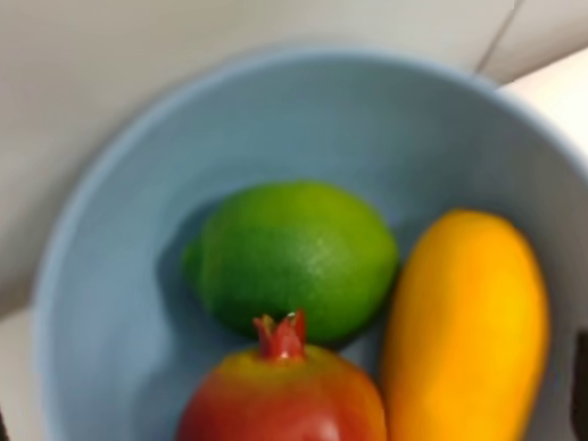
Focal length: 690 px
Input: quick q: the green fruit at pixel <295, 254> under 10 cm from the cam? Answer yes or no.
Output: No.
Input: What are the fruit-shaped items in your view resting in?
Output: They are resting in a blue-grey bowl.
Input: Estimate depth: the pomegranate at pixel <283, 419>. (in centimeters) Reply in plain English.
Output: Roughly 20.7 cm.
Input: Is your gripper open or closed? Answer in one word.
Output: Open
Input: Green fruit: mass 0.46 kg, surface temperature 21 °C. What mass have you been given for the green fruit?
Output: The green fruit's mass is given as 0.46 kg.
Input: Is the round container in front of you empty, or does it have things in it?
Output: It has things in it
